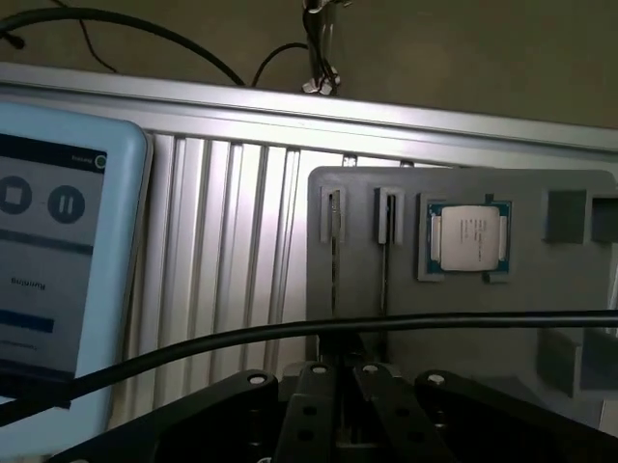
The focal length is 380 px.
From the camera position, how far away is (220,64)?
1.351ft

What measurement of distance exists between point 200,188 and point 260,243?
0.188ft

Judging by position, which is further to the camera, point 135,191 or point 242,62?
point 242,62

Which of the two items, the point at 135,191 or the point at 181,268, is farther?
the point at 181,268

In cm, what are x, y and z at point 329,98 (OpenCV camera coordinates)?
(1.5, -9.5, 26.3)

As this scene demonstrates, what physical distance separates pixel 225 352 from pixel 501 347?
19.6 cm

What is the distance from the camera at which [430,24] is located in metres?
1.06

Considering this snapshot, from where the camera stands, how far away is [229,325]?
27.5 centimetres

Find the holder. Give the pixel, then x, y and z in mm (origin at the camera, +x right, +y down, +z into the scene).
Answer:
(463, 352), at (109, 82, 264)

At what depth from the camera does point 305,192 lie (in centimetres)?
26.7

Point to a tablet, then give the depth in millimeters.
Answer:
[58, 242], 236 millimeters

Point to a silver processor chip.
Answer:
[468,238]

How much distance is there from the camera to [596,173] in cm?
25.7

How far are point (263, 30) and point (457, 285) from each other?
3.342ft

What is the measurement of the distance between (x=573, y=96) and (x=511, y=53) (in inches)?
8.40

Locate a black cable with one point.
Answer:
(291, 333)

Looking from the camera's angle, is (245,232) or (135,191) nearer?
(135,191)

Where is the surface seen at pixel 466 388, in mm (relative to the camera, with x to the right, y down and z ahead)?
(42, 40, 100)

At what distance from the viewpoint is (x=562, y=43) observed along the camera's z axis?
105.8 cm

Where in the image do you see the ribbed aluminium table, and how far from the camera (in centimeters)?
(233, 251), 27.2 centimeters

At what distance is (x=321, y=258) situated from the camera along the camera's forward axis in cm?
26.5

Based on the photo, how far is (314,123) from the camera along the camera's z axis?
0.27 metres
